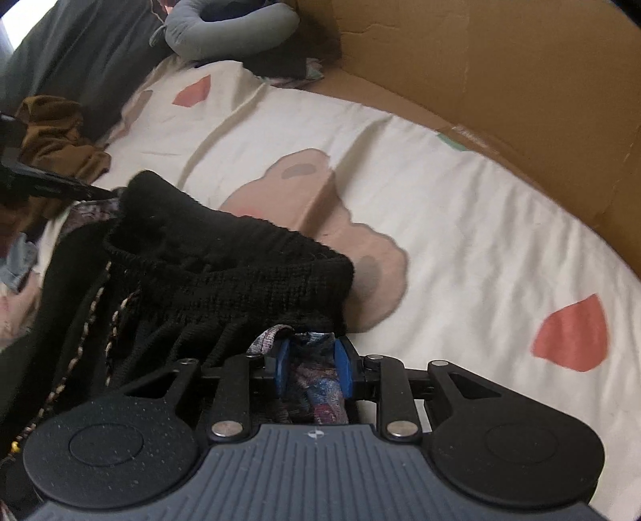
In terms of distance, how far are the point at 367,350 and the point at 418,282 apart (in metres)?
0.058

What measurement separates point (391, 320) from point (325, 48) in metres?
0.550

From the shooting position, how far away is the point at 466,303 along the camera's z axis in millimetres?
180

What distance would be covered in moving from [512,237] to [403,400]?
19.0cm

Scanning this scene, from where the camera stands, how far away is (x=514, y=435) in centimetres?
4.7

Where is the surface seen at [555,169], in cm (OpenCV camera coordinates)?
(22.8, -10.0, 21.1)

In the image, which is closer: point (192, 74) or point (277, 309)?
point (277, 309)

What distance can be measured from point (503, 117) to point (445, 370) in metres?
0.295

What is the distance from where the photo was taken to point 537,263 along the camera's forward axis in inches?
7.07

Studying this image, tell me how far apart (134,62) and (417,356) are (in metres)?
0.723

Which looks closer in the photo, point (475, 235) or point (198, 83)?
point (475, 235)

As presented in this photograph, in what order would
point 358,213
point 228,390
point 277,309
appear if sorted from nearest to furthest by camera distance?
point 228,390 → point 277,309 → point 358,213

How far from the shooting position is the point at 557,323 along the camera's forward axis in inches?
6.03

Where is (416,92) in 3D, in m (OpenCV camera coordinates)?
(0.132, -0.251, 0.347)

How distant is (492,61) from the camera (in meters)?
0.210

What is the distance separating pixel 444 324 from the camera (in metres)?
0.175

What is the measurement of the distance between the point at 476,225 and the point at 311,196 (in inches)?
5.41

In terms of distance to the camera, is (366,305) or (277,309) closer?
(277,309)

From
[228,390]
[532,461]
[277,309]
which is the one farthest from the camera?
[277,309]

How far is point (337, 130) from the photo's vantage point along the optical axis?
30.1 cm

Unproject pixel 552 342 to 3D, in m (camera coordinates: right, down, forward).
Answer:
(0.151, 0.046, 0.148)

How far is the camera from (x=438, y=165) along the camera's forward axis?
0.252 m

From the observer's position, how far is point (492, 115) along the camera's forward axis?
25.6 centimetres
